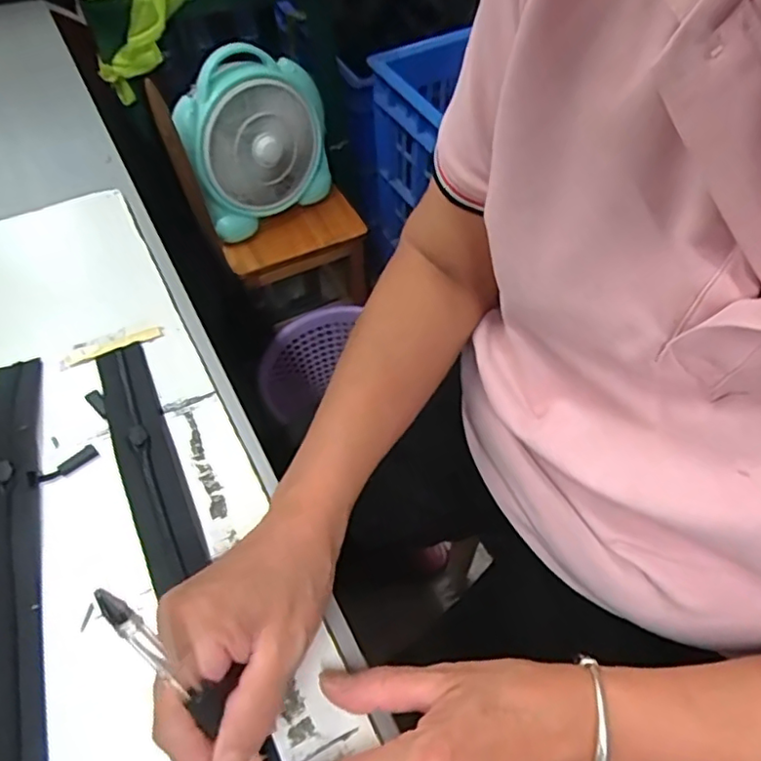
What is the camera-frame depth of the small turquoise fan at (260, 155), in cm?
88.4
